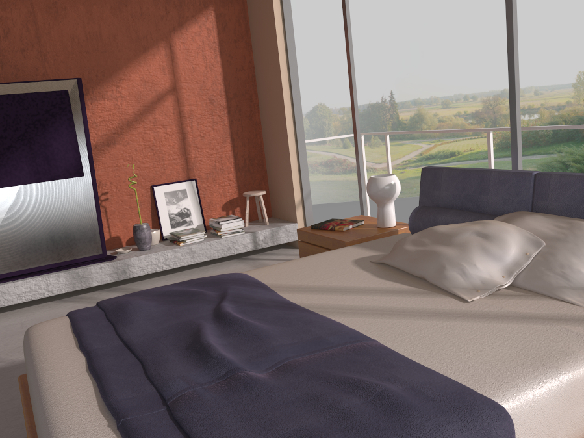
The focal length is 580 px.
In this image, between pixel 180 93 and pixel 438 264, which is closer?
pixel 438 264

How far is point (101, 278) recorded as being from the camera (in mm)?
4997

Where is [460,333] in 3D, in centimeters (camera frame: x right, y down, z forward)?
(58, 39, 197)

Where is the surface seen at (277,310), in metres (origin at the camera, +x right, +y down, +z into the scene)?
(-0.06, 0.37, 2.35)

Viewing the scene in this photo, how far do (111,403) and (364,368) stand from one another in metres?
0.76

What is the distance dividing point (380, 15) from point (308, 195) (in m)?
17.3

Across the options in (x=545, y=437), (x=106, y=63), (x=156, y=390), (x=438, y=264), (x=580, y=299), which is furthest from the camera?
(x=106, y=63)

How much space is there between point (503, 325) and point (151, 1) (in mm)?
4751

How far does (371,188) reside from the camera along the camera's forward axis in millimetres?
3718

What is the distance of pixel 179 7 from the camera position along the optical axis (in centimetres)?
564

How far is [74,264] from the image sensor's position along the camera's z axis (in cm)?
502

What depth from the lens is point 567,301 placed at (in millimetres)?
2128

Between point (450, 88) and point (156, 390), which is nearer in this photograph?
point (156, 390)

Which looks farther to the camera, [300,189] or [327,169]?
[327,169]

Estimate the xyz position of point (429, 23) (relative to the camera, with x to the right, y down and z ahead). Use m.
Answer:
(5.01, -7.15, 20.99)

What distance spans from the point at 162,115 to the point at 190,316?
371 cm

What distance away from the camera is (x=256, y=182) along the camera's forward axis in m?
6.22

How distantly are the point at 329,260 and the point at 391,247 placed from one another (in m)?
0.38

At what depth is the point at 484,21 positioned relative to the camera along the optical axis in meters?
20.6

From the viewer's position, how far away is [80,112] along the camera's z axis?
493 centimetres

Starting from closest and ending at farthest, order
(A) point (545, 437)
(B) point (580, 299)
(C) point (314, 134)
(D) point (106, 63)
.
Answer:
(A) point (545, 437) → (B) point (580, 299) → (D) point (106, 63) → (C) point (314, 134)

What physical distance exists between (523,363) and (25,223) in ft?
13.9

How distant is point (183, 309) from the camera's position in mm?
2471
